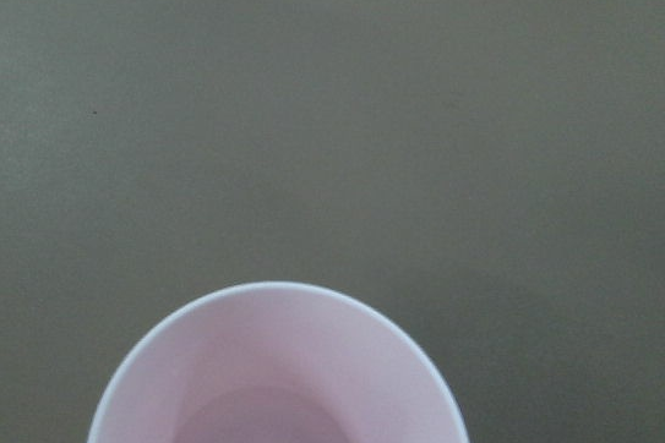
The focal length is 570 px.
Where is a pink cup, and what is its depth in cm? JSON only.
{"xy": [274, 420], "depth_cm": 19.0}
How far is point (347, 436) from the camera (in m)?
0.178
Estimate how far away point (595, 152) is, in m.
0.262
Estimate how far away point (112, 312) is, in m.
0.208
